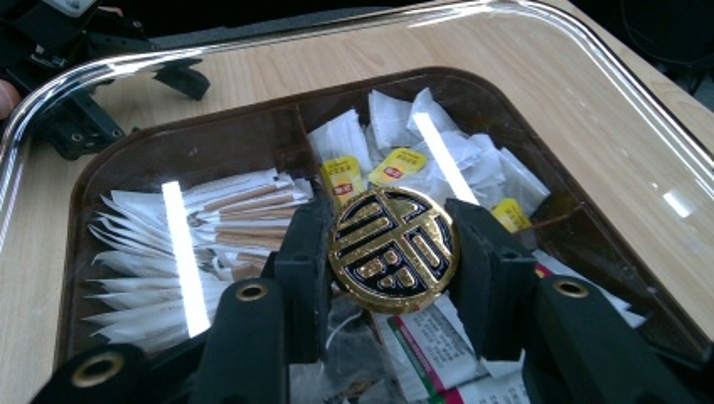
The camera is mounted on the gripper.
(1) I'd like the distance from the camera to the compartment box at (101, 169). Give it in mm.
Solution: 202 millimetres.
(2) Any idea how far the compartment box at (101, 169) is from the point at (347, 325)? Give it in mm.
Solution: 161 millimetres.
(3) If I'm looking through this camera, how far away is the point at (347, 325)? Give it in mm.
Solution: 162 millimetres.
